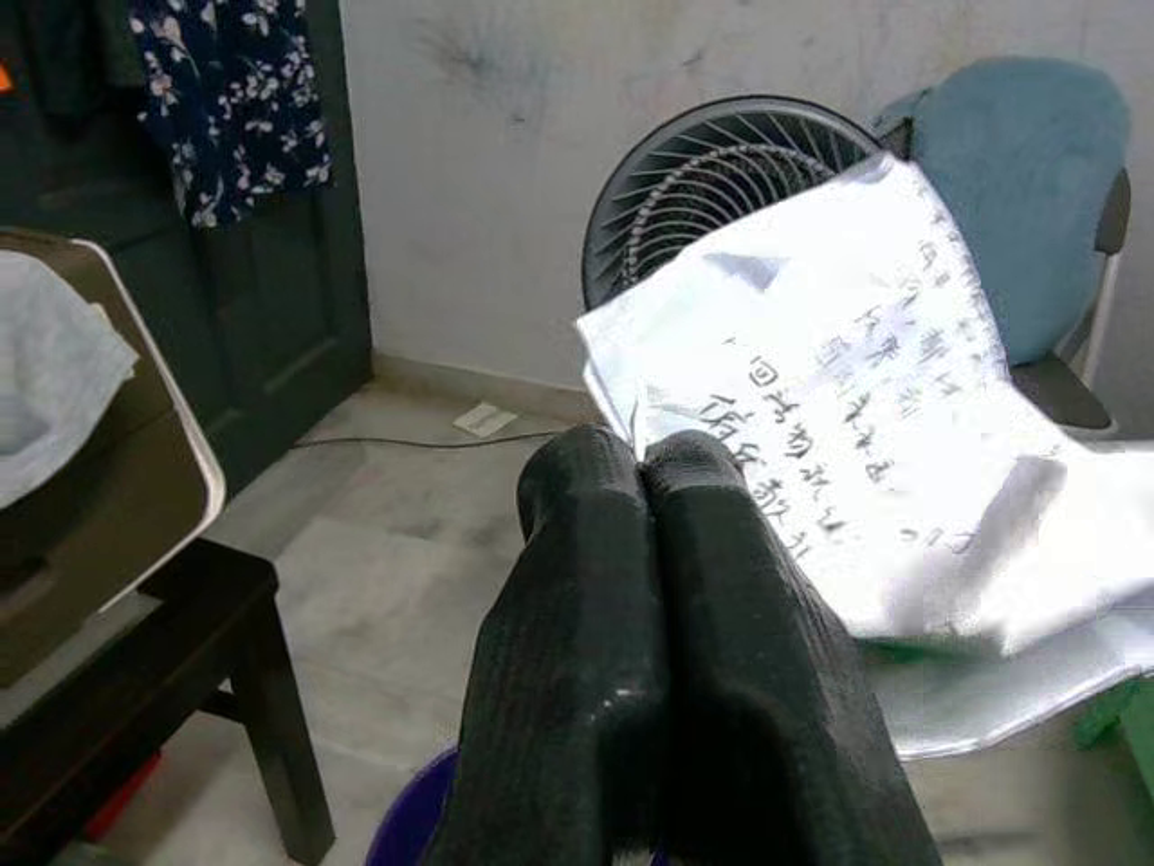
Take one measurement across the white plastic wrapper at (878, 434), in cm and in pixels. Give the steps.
Physical size ≈ 8.1 cm
Endpoints: (711, 232), (1044, 635)
Size in pixels = √((1044 − 711)² + (635 − 232)²) = 523 px
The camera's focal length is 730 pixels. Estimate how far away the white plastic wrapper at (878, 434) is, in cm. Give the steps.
Depth = focal length × physical size / size in pixels = 730 × 8.1 / 523 = 11.3 cm
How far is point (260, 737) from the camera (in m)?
0.678
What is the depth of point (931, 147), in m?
1.051
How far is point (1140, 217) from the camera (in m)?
1.095
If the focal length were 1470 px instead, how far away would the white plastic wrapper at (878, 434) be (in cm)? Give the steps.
Depth = focal length × physical size / size in pixels = 1470 × 8.1 / 523 = 22.8 cm
